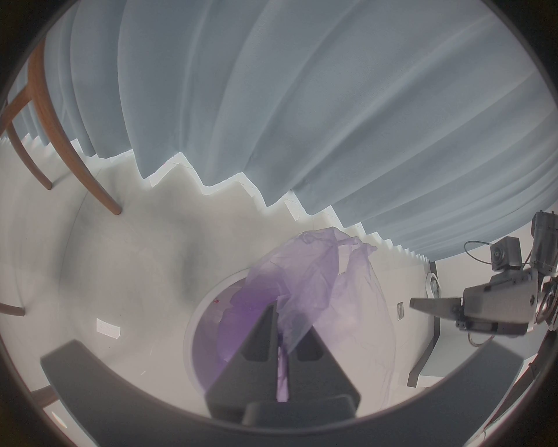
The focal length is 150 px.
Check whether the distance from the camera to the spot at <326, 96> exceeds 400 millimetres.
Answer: No
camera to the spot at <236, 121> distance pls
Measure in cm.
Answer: 24.7 centimetres
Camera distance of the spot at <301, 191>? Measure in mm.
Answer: 493 millimetres
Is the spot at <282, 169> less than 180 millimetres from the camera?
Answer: No
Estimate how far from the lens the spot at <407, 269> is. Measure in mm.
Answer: 949 millimetres
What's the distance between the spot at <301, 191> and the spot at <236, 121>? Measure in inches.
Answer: 12.0 inches
